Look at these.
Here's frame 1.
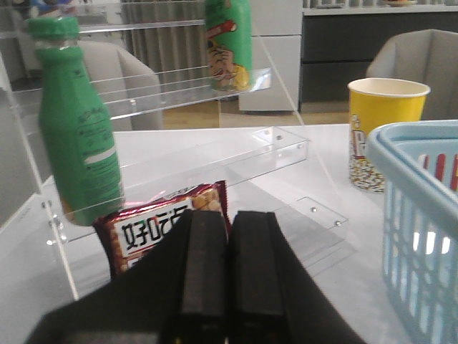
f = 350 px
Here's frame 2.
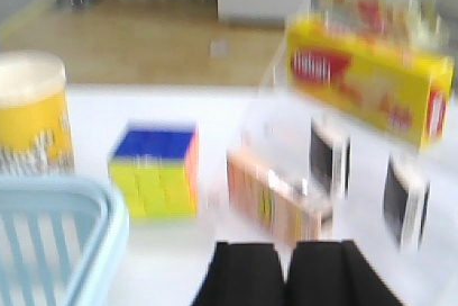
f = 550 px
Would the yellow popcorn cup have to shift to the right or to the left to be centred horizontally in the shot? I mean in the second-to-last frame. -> left
